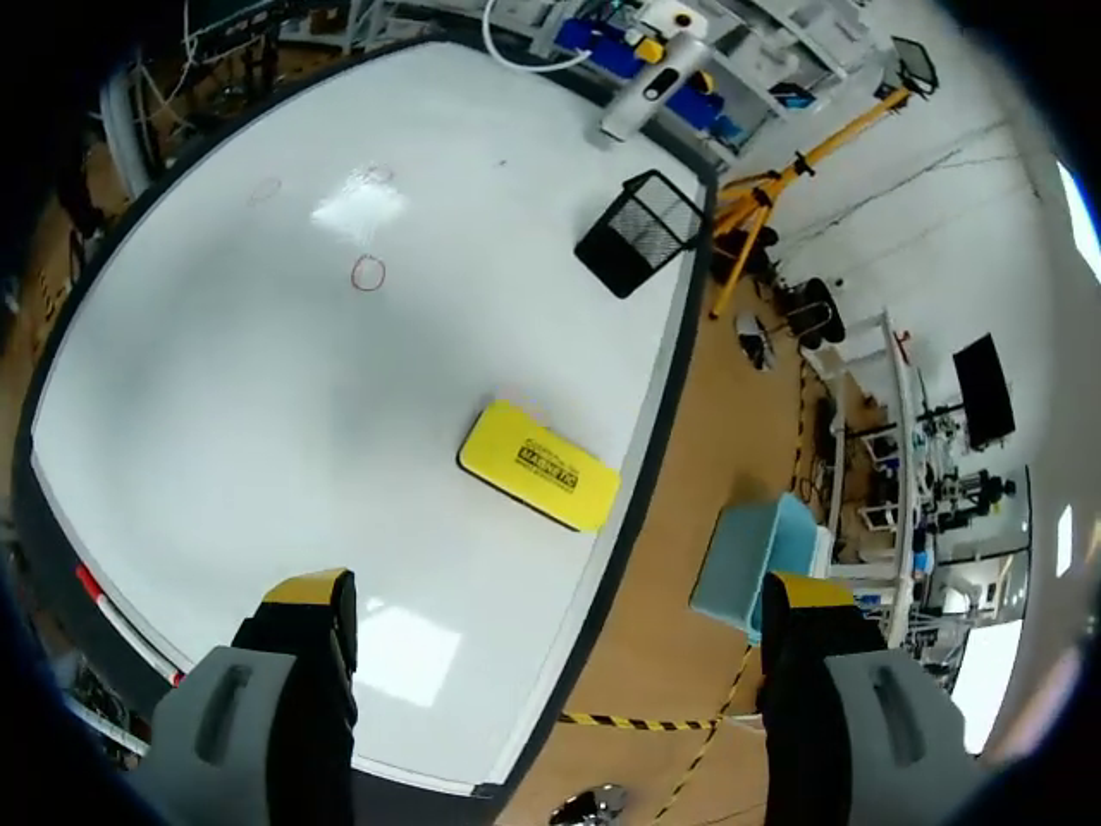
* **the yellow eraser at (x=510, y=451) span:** 10.8 cm
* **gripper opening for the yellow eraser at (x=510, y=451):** 5.1 cm
